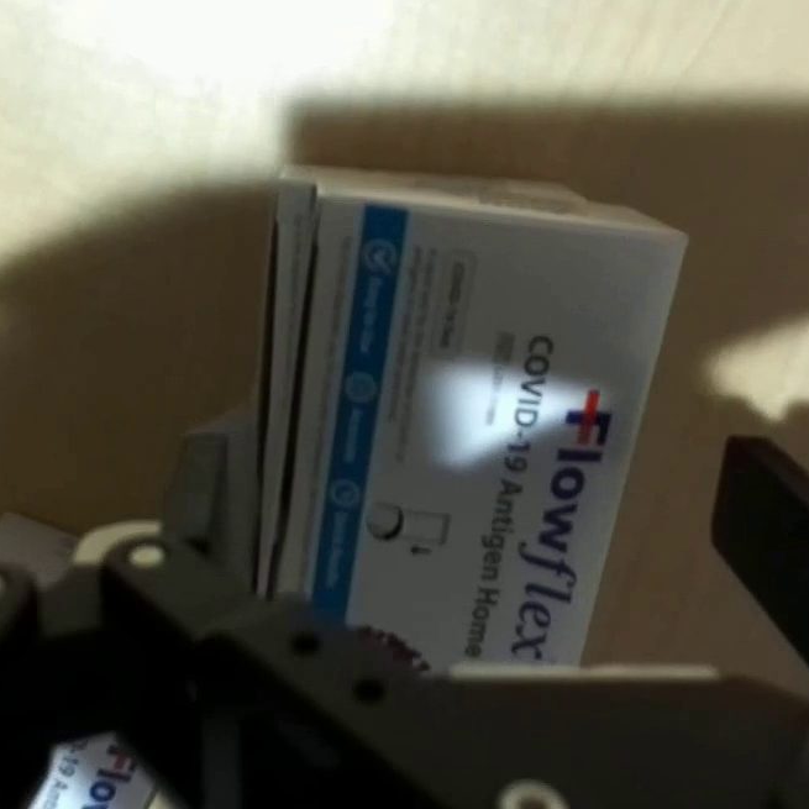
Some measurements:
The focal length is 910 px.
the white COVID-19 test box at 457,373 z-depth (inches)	6
